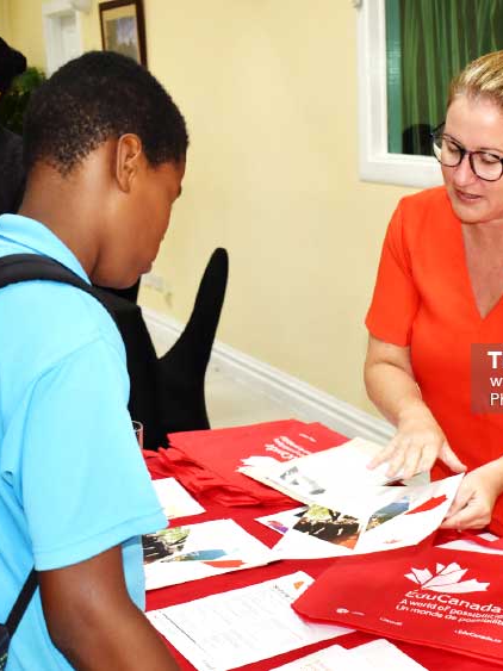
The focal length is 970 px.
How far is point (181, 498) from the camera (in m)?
1.725
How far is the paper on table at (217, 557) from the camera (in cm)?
151.4
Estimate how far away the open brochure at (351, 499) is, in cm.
145.9
